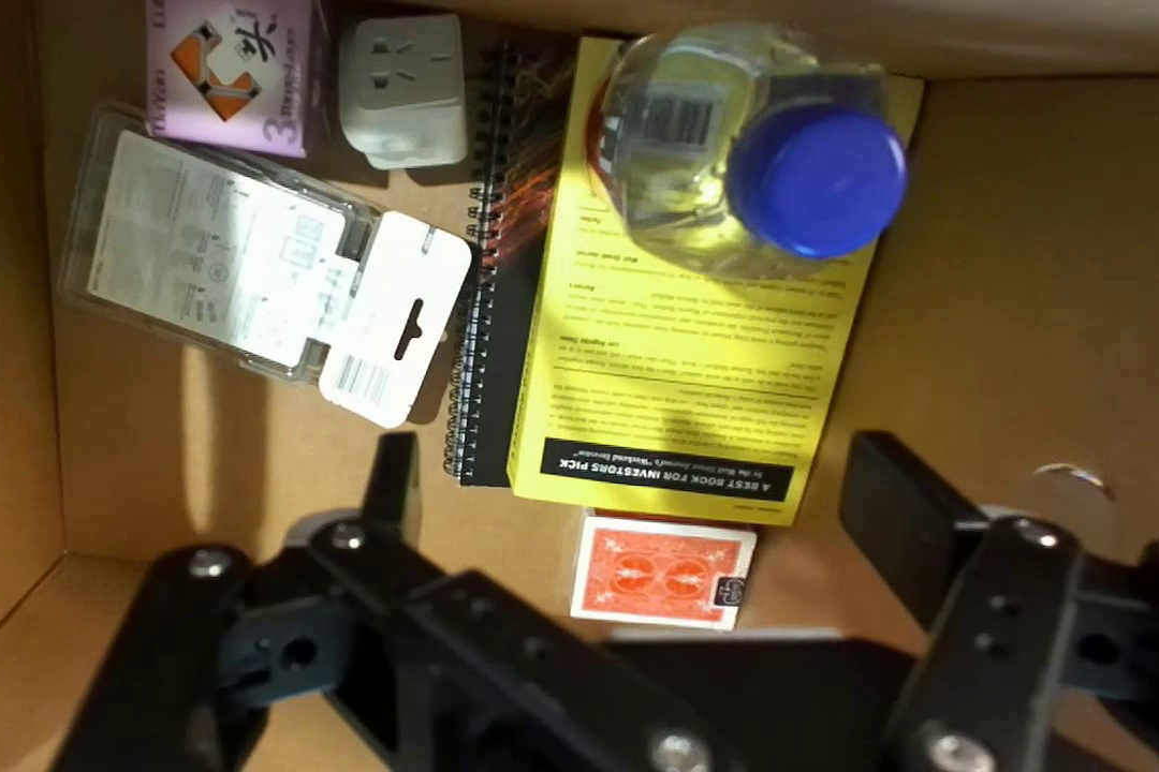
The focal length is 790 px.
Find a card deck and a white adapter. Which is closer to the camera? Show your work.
Card deck: at (662, 573), depth ≈ 43.0 cm
White adapter: at (404, 92), depth ≈ 30.6 cm
Depths: 30.6 < 43.0
Closer to the camera: white adapter
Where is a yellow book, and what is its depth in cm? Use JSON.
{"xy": [677, 387], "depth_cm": 36.4}
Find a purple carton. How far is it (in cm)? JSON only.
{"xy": [234, 74], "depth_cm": 29.5}
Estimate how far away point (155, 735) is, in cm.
7.9
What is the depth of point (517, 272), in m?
0.375
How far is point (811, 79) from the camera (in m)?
0.187
